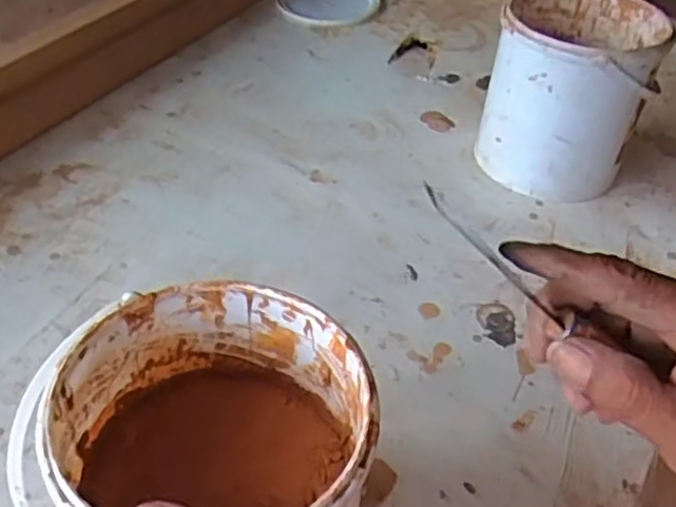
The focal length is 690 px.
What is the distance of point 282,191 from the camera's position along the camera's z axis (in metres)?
0.813

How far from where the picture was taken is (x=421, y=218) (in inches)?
30.61

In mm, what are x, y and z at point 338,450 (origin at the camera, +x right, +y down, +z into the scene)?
(0, 129, 458)

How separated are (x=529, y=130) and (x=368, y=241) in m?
0.222

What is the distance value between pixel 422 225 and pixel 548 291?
1.501 feet

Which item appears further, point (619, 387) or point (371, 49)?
point (371, 49)

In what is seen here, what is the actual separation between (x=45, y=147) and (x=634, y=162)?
73.2 centimetres

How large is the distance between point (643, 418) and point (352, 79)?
2.632ft

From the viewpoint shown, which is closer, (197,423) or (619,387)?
(619,387)

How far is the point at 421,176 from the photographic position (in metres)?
0.849

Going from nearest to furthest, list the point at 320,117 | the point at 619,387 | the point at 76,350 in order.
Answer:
the point at 619,387
the point at 76,350
the point at 320,117

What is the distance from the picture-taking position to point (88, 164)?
821 millimetres

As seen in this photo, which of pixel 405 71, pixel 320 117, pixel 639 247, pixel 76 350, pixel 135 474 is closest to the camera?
pixel 76 350

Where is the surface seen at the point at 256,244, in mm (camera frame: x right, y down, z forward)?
(-87, -10, 734)

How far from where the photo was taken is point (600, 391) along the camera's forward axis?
0.294 metres

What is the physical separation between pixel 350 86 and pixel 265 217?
12.54 inches

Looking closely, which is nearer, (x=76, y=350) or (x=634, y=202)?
(x=76, y=350)

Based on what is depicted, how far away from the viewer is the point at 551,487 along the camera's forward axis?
0.550m

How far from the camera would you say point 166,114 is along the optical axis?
912mm

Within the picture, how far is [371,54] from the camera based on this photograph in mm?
1073

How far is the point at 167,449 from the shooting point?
1.477 feet

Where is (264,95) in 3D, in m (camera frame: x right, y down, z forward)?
(-0.105, -0.224, 0.974)

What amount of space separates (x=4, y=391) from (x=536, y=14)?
0.726 meters
